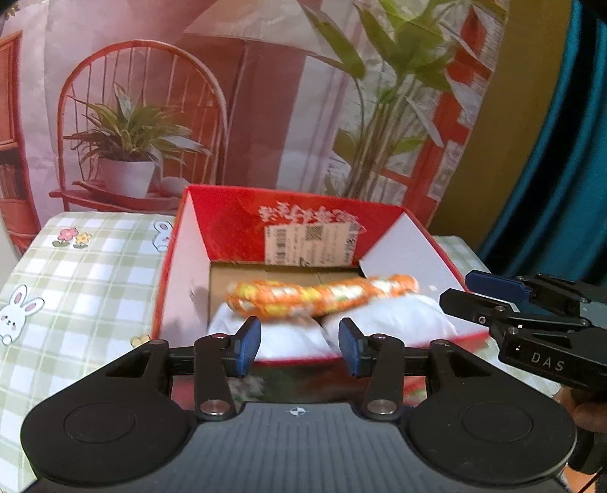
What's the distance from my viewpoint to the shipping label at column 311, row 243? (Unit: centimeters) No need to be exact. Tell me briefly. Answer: I'd say 40 cm.
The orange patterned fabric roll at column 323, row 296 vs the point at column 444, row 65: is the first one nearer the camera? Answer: Yes.
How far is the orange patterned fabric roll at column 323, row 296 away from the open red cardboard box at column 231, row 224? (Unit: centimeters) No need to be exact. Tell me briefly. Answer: My estimate is 17 cm.
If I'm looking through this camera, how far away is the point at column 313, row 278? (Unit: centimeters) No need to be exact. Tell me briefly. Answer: Around 42 cm.
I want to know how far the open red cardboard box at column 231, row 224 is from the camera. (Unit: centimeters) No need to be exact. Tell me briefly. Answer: It's 36 cm away.
